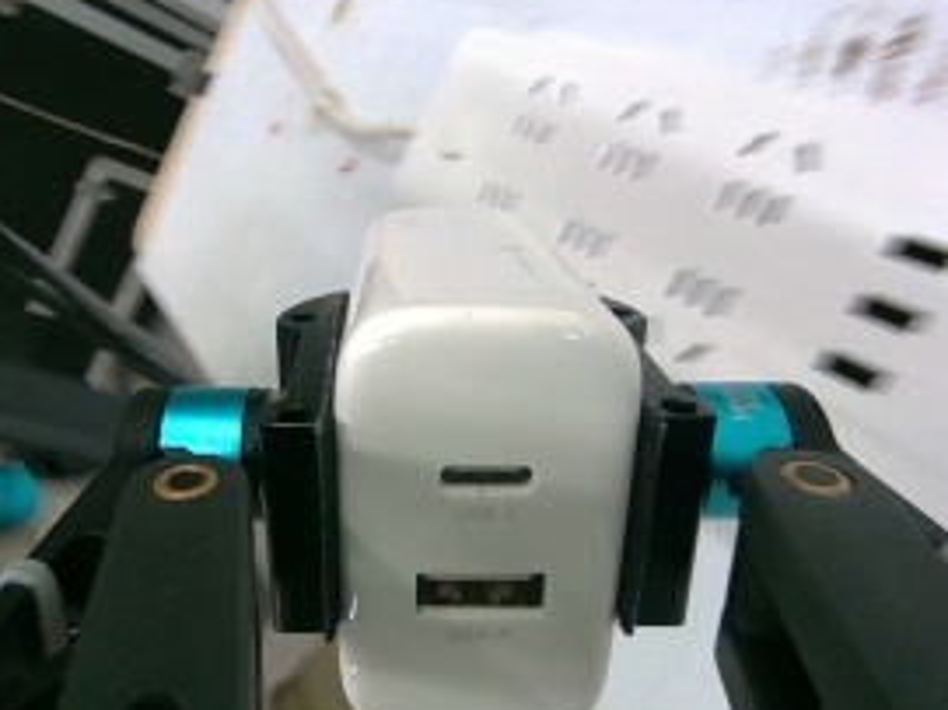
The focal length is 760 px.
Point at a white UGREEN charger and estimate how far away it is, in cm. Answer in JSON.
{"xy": [491, 365], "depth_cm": 7.4}
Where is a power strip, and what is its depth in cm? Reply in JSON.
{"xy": [855, 250], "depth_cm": 16.5}
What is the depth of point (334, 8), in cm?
44.4
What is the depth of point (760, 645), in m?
0.071
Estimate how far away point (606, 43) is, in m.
0.275
